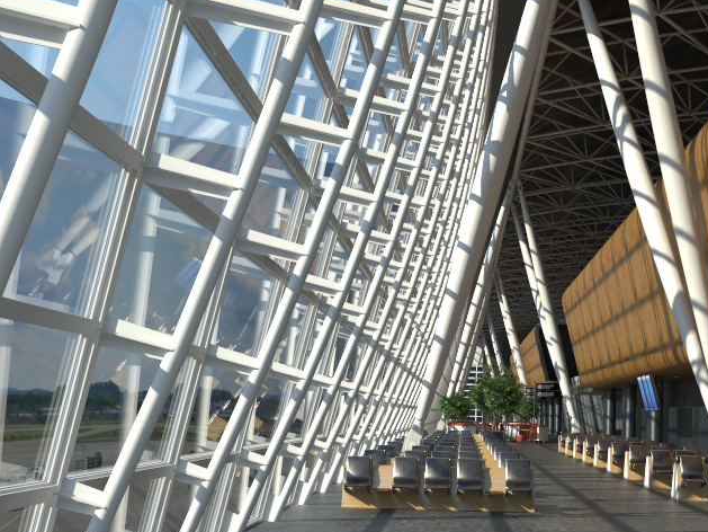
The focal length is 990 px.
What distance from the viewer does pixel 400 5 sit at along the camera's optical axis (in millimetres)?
9438

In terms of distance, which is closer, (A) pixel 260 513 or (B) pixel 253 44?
(B) pixel 253 44

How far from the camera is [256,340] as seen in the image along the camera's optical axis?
37.7ft

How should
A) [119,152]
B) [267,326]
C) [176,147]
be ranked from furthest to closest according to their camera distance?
[267,326] → [176,147] → [119,152]

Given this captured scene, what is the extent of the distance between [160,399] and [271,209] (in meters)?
4.61

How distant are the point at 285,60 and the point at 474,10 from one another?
11.8 meters

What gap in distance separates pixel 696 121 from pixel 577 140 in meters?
6.60

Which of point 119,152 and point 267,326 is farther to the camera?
point 267,326

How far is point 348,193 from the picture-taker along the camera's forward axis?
39.6 feet

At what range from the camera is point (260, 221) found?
10415 mm

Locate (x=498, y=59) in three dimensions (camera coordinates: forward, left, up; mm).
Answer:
(36438, -5044, 7124)

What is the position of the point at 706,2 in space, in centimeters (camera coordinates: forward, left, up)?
(4051, -1358, 997)

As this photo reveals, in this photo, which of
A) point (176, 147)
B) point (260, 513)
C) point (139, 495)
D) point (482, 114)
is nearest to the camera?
point (176, 147)

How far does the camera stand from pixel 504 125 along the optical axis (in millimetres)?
23511

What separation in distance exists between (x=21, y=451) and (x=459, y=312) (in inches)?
740

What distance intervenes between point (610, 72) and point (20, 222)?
1022 inches

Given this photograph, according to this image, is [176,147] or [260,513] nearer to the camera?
[176,147]

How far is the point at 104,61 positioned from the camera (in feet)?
19.6

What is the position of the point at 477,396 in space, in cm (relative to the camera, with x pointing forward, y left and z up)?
(5937, -746, -779)

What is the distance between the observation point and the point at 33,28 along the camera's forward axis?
3.96 meters

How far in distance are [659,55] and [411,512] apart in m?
12.6

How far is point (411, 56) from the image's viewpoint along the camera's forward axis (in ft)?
58.5

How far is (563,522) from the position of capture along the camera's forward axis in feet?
48.4
